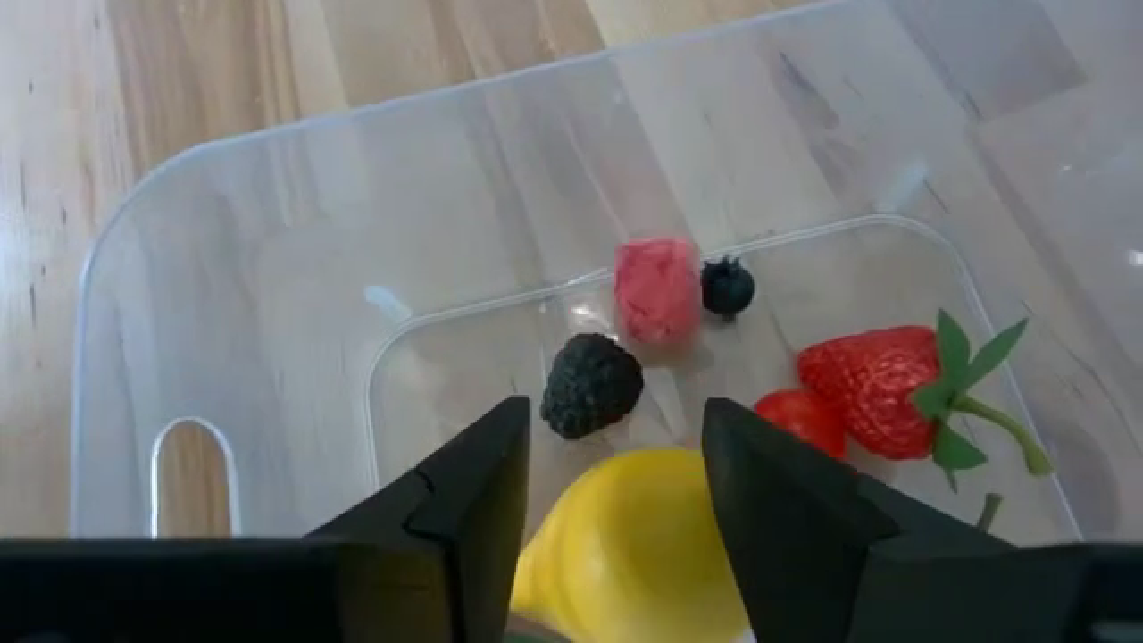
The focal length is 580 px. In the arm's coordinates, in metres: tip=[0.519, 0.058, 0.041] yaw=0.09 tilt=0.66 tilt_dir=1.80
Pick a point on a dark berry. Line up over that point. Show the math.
Dark berry: at (590, 383)
Spot straight below the gripper: (633, 448)
Offset right in the picture ≈ -0.009 m
Offset up in the picture ≈ 0.014 m
Picture right, in the arm's axes = (cos(yaw), sin(yaw)) = (cos(0.09), sin(0.09)) = (0.996, 0.090)
Picture up, in the arm's axes = (-sin(yaw), cos(yaw)) = (-0.090, 0.996)
Move = offset right × picture right + offset up × picture up = -0.009 × (0.996, 0.090) + 0.014 × (-0.090, 0.996) = (-0.010, 0.013) m
Target = tip + move = (0.519, 0.058) + (-0.010, 0.013) = (0.509, 0.071) m
Distance to move = √((-0.010)² + 0.013²) = 0.016 m
Already lined up (within 0.02 m)? 0.016 < 0.02, so yes
